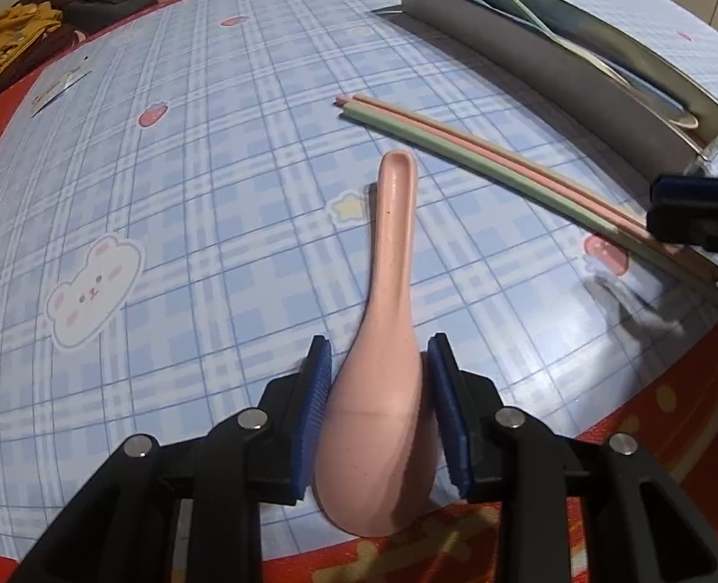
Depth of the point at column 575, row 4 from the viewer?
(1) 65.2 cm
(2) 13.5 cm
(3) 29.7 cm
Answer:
3
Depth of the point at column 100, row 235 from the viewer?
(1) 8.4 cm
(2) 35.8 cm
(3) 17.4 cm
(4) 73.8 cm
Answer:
3
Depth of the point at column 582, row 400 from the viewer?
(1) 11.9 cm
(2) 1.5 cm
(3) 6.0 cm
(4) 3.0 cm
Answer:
1
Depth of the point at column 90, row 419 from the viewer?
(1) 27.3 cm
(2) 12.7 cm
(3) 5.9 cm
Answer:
2
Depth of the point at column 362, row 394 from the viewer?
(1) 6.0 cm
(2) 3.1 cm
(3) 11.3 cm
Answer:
3
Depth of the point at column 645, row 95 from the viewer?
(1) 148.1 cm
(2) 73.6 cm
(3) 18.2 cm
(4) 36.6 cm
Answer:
3
